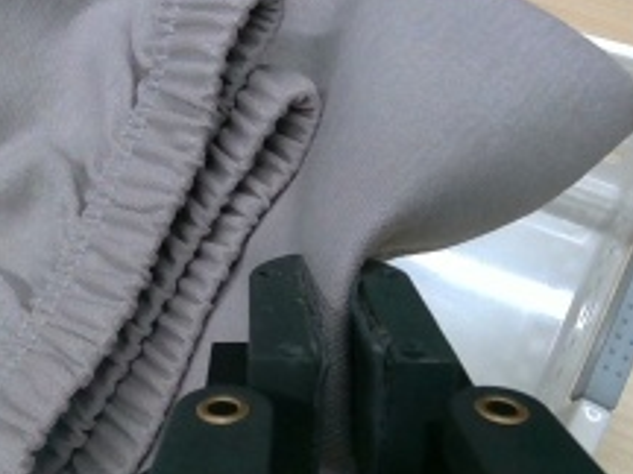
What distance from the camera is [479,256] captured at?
326mm

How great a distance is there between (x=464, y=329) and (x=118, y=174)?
20.3cm

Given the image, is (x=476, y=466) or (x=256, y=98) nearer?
(x=476, y=466)

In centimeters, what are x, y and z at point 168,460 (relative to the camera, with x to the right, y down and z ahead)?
(-1.5, 2.2, 6.1)

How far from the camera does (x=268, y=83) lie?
0.15 meters

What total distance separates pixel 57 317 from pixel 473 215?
101 millimetres

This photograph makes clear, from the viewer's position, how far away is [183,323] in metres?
0.15

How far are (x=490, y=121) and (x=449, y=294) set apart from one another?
221mm

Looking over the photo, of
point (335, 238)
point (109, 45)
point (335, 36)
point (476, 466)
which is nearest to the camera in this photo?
point (476, 466)

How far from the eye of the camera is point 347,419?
91 mm

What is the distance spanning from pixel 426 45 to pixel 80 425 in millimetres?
114

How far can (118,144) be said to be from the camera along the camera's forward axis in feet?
0.52

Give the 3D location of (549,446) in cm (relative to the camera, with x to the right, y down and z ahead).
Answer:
(2.3, 2.1, 6.5)

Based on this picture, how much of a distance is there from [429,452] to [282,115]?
0.09 meters

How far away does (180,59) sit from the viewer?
0.15 m

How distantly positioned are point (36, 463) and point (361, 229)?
10.0 cm

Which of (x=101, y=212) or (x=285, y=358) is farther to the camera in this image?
(x=101, y=212)

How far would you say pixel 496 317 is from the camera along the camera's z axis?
31.1 centimetres

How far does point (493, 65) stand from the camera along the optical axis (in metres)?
0.11

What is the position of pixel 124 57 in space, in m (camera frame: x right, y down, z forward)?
(-0.052, -0.049, 0.170)

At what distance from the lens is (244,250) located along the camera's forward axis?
0.16 meters

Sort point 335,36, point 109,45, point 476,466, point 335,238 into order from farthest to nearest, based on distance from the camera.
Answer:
point 109,45, point 335,36, point 335,238, point 476,466

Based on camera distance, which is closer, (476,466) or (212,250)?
(476,466)
